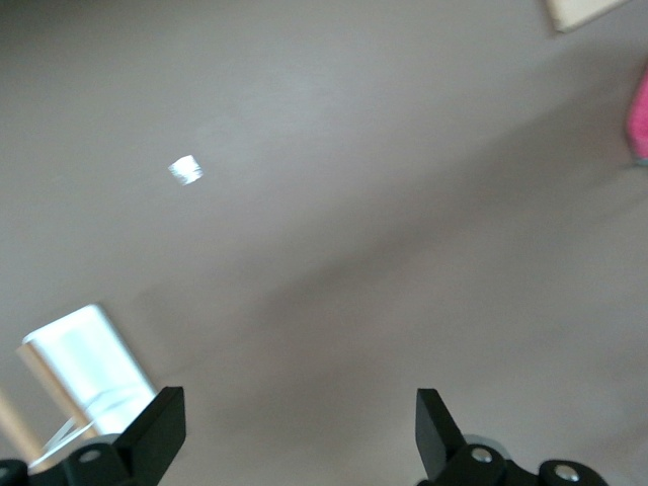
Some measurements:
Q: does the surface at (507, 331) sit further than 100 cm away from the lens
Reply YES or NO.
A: NO.
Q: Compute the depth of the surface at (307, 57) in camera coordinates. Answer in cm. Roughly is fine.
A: 49 cm.
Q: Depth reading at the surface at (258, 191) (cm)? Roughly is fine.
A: 51 cm.
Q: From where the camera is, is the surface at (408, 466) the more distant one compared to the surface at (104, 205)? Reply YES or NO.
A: YES.
